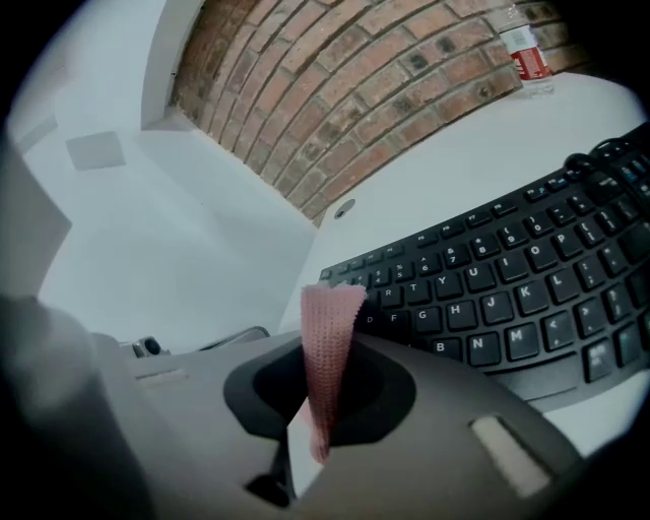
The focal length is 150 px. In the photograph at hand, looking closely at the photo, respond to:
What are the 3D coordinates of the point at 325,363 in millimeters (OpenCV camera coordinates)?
(0, 61, 78)

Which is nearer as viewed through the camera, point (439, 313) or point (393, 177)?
point (439, 313)

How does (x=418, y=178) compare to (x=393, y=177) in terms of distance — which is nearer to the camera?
(x=418, y=178)

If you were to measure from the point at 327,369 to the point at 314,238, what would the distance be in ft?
1.602

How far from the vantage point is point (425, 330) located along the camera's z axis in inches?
2.90

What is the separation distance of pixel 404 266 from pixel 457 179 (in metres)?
0.150

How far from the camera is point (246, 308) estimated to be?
16.12 inches

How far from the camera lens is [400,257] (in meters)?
0.119

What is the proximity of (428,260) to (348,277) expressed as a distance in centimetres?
7.7

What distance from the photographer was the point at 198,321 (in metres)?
0.337

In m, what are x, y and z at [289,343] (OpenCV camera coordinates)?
(-0.020, 0.049, 0.079)

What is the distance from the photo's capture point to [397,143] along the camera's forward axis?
28.8cm

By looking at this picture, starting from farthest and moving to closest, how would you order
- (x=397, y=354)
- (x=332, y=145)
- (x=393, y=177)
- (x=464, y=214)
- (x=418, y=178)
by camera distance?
1. (x=332, y=145)
2. (x=393, y=177)
3. (x=418, y=178)
4. (x=464, y=214)
5. (x=397, y=354)

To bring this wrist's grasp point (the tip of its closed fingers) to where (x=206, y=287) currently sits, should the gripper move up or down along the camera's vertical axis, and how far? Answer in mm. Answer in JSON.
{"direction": "down", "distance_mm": 34}

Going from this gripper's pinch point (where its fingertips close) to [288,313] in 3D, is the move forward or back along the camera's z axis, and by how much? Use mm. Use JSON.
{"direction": "forward", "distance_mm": 160}

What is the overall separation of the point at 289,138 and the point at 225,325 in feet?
1.787

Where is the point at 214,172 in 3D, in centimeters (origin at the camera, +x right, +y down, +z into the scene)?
(-32.8, -25.1, 36.6)

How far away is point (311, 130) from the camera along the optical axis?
0.315 meters

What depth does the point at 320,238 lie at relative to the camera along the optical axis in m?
0.367

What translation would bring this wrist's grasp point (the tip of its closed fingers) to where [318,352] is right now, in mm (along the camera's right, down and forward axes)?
(3, 0, -30)

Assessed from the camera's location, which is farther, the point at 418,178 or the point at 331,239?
the point at 331,239

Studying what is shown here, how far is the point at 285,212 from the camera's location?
0.494 metres

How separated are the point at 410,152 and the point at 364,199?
0.508 ft

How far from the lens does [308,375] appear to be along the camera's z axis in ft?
0.271

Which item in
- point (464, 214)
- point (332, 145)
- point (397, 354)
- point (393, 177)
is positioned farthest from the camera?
point (332, 145)

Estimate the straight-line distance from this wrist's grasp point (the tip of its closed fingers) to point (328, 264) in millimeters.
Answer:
163

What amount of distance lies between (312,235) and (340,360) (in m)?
0.489
